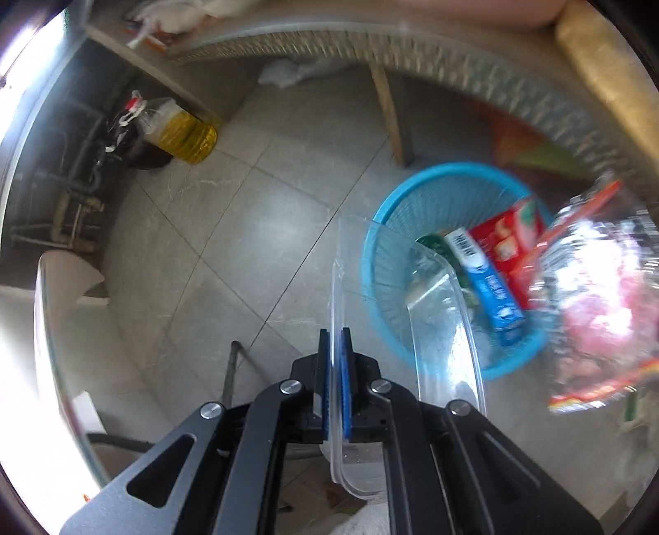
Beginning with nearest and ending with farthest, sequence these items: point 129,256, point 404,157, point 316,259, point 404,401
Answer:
point 404,401 → point 404,157 → point 316,259 → point 129,256

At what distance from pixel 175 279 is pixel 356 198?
0.585 meters

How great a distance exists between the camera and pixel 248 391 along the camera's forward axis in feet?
1.811

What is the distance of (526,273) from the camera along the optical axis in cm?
24.0

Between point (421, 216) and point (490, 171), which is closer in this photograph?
point (490, 171)

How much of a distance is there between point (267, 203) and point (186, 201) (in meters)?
0.345

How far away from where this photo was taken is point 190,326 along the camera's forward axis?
0.635 meters

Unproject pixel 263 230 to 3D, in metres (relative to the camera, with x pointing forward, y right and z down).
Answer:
(0.591, -0.159, -0.111)

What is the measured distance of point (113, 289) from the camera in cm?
84.8

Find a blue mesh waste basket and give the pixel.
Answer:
(377,264)

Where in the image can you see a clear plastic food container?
(445,329)

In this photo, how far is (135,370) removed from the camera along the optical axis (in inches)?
28.57

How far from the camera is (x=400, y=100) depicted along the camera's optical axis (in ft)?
0.982

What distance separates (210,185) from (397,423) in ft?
2.623

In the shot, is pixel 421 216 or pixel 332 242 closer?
pixel 421 216

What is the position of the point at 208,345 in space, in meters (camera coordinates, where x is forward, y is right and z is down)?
(0.604, -0.324, 0.184)

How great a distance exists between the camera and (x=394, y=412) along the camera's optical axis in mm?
66

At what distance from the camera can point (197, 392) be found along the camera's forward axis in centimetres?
60.2

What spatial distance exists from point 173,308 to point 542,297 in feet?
2.826
